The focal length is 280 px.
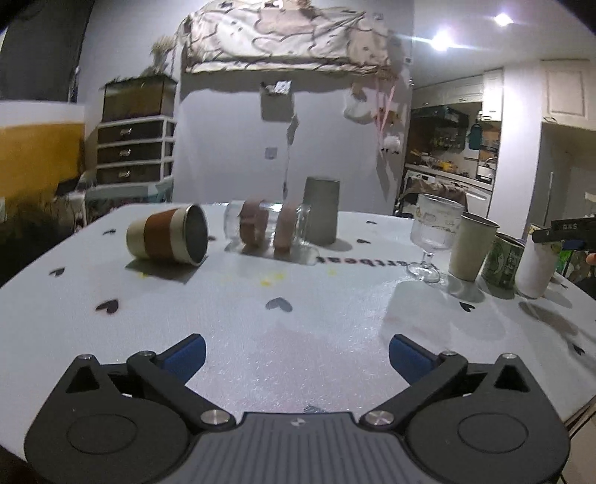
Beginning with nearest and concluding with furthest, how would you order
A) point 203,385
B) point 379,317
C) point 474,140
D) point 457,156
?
point 203,385, point 379,317, point 474,140, point 457,156

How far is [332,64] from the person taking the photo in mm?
992

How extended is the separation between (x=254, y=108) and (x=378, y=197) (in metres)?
0.739

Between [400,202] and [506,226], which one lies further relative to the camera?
[506,226]

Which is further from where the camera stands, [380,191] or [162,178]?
[380,191]

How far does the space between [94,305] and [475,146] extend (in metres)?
3.280

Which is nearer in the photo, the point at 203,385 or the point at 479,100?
the point at 203,385

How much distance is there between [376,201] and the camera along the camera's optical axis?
1.331 meters

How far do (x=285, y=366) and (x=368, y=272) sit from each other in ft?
0.744

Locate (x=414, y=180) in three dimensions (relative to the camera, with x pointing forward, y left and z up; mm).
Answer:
(1268, -595, 462)

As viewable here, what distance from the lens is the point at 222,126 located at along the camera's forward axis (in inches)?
43.61

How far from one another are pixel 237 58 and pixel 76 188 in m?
0.932

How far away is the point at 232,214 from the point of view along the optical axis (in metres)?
0.406

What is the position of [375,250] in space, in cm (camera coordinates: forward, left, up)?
(48.2, -13.9, 3.8)

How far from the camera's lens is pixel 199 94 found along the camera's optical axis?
1.023m

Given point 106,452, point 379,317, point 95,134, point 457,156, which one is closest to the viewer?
point 106,452

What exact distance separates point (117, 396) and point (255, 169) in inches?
50.07

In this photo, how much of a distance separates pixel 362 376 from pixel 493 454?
0.173 meters

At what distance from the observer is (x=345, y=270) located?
1.290 feet

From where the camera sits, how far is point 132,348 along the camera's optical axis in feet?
0.662

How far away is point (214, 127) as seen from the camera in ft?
3.624

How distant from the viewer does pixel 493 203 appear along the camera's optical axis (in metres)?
1.713

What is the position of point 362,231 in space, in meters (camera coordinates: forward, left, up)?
(0.589, -0.142, 0.089)
